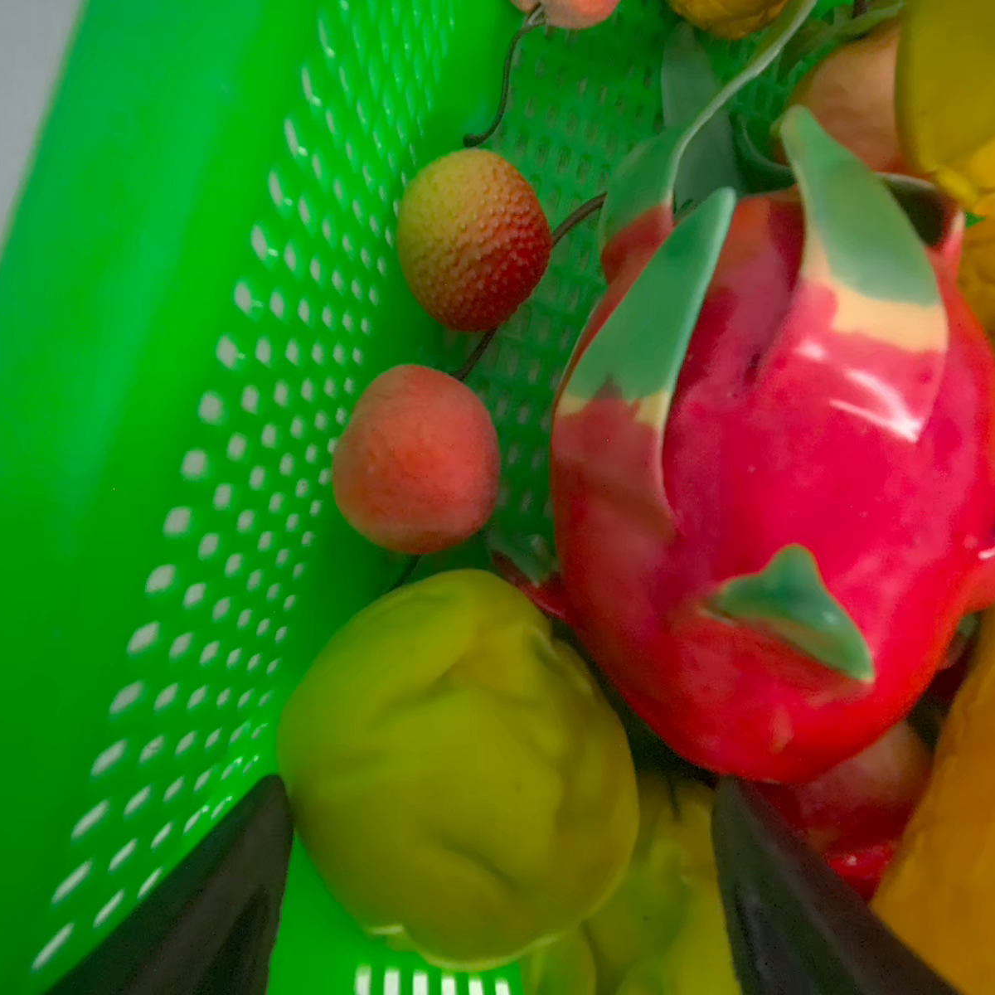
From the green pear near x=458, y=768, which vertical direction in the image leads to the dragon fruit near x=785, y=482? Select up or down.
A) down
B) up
B
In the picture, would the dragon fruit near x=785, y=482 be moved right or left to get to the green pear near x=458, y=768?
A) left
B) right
A
